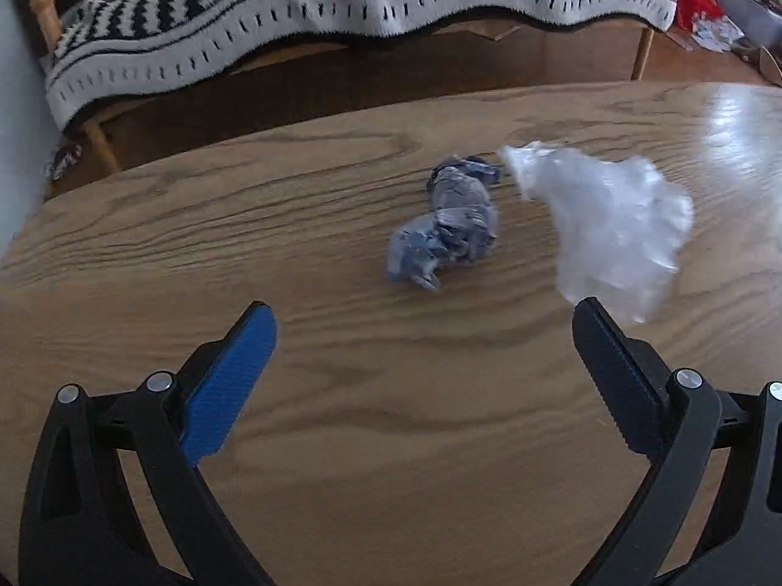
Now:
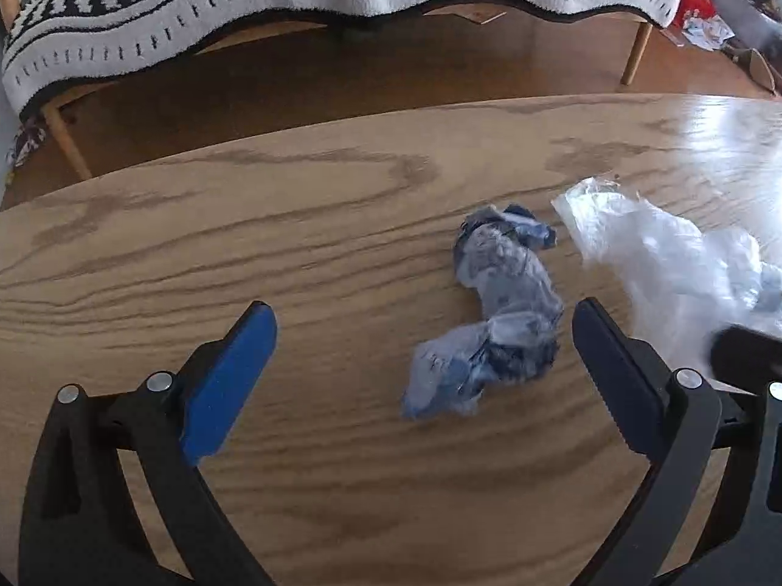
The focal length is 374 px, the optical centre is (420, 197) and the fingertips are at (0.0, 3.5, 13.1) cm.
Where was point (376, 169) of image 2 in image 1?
[381, 142]
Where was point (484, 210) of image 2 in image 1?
[448, 158]
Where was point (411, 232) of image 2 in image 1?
[404, 179]
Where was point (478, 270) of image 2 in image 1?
[441, 193]
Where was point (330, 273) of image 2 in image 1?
[338, 209]
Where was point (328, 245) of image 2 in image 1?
[336, 192]
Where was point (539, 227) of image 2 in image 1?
[487, 168]
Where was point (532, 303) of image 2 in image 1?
[474, 204]
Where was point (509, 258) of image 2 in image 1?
[459, 181]
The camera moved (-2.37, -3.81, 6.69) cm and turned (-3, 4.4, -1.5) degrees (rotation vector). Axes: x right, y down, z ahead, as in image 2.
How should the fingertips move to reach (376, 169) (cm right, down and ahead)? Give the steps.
Match in image 1: (381, 142)
Lens distortion: small
With the camera's turn undone = (381, 142) rotated by (3, -4.4, 1.5) degrees = (353, 120)
Disparity in y = 120 − 169 = -49 px
Pixels from centre = 120 − 197 = -77 px
Depth = (focal length × move down − pixels from centre × move ahead) / disparity = (374 × (-3.81) − (-77) × 6.69) / (-49) = (-1424.94 − (-515.13)) / (-49) = -909.81 / (-49) = 18.6 cm
Right of the camera = (x − centre x) × depth / focal length = (376 − 420) × 18.6 / 374 = -2.2 cm
Down from the camera = (y − centre y) × depth / focal length = (169 − 197) × 18.6 / 374 = -1.4 cm
From the fingertips = (right, down, depth) − fingertips = (-2.2, -1.4, 18.6) − (0.0, 3.5, 13.1) = (-2.2, -4.9, 5.5) cm
Between the fingers? no
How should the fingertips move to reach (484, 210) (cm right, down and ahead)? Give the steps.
Match in image 1: (448, 158)
Lens distortion: small
With the camera's turn undone = (448, 158) rotated by (3, -4.4, 1.5) degrees = (421, 139)
Disparity in y = 139 − 210 = -71 px
Pixels from centre = 139 − 197 = -58 px
Depth = (focal length × move down − pixels from centre × move ahead) / disparity = (374 × (-3.81) − (-58) × 6.69) / (-71) = (-1424.94 − (-388.02)) / (-71) = -1036.92 / (-71) = 14.6 cm
Right of the camera = (x − centre x) × depth / focal length = (484 − 420) × 14.6 / 374 = 2.5 cm
Down from the camera = (y − centre y) × depth / focal length = (210 − 197) × 14.6 / 374 = 0.5 cm
From the fingertips = (right, down, depth) − fingertips = (2.5, 0.5, 14.6) − (0.0, 3.5, 13.1) = (2.5, -3.0, 1.5) cm
Between the fingers? no
